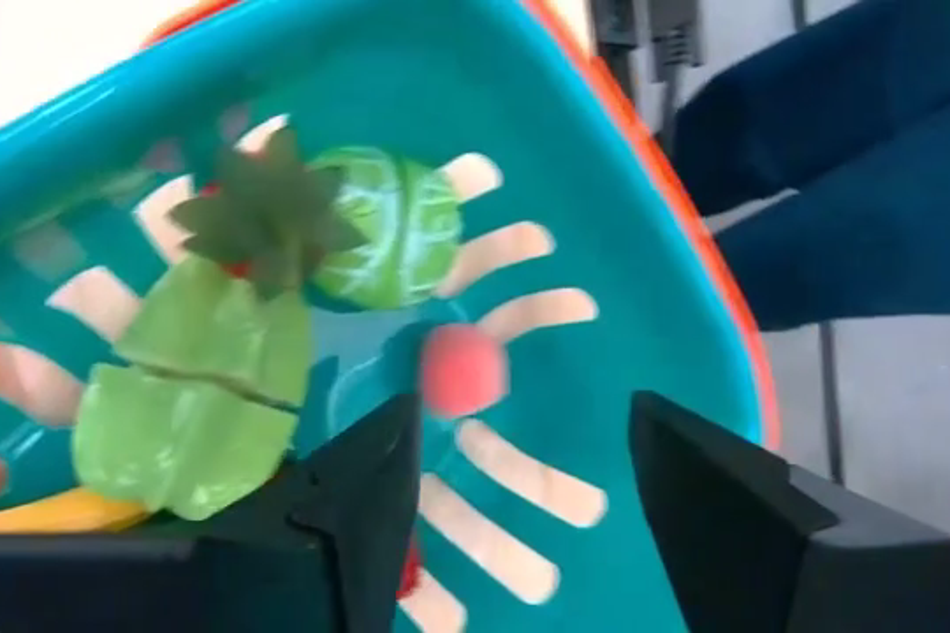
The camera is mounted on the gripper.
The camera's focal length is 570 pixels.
Best lateral move for the gripper to clear the pale green fruit at pixel (196, 391): right.
Decreasing the gripper's distance from the green lime slice at pixel (387, 224) requires a lateral move to the left.
The vertical direction in the picture that takes the pale green fruit at pixel (196, 391) to the green lime slice at pixel (387, 224) is up.
